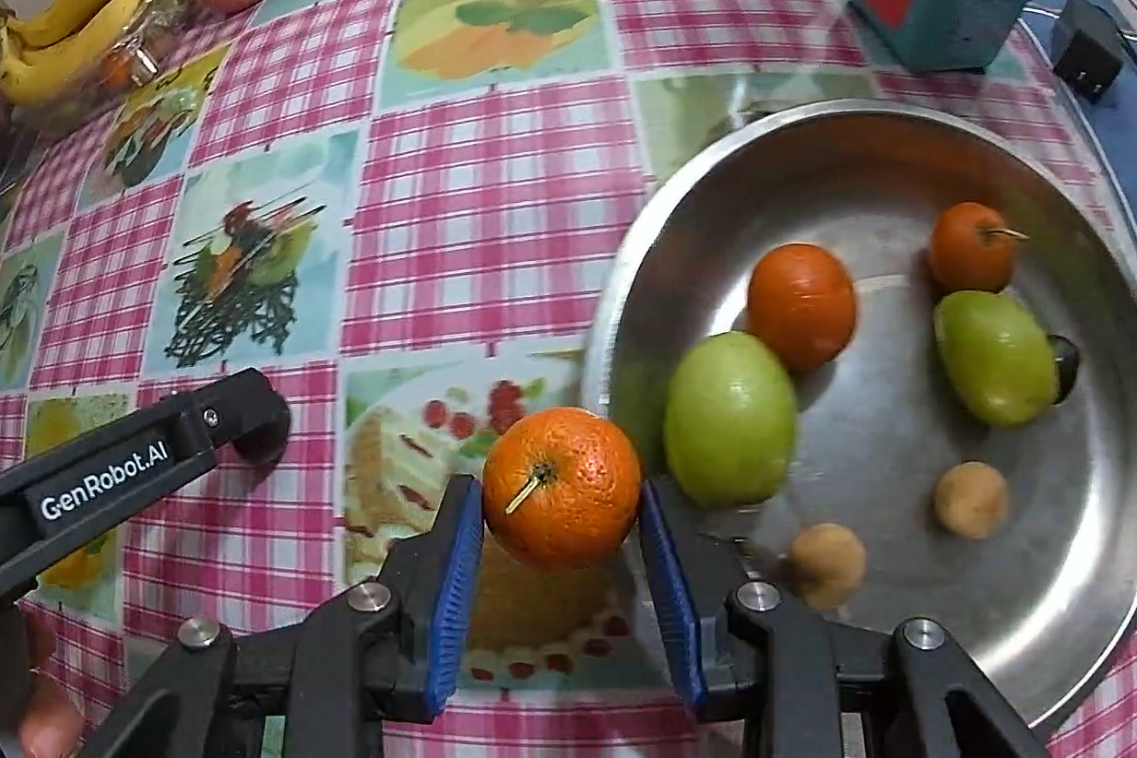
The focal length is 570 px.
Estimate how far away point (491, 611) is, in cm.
16.8
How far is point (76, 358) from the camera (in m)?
0.234
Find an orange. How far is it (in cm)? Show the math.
Pixel: (560, 479)
Edges: (561, 407), (561, 568)
Apparent span = 568 − 407 = 161 px
Actual span ≈ 3.5 cm
Depth = focal length × actual span ÷ apparent span = 570 × 3.5 ÷ 161 = 12.4 cm
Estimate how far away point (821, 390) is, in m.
0.176
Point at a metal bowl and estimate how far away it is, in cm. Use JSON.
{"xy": [846, 147], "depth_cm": 18.2}
